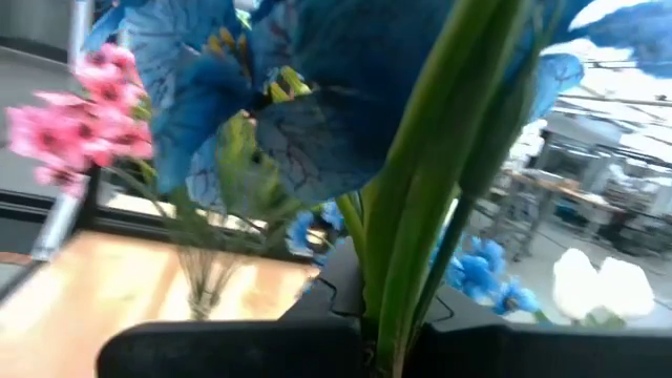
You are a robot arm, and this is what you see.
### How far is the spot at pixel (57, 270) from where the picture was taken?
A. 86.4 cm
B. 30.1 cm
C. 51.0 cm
C

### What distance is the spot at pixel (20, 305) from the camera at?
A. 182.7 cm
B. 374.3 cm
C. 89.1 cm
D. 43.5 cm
D

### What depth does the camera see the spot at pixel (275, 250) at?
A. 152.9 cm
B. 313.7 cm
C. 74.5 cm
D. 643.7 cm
C

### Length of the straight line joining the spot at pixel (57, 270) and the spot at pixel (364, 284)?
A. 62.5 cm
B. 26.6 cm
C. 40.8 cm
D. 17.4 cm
A

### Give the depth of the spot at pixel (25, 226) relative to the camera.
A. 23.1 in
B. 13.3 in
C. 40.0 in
A

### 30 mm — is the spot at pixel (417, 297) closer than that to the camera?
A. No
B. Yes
A

